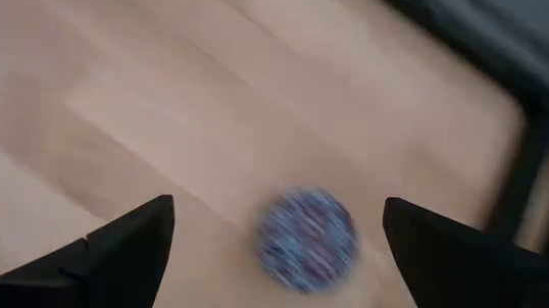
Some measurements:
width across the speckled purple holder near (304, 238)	0.069 m
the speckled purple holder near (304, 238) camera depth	0.208 m
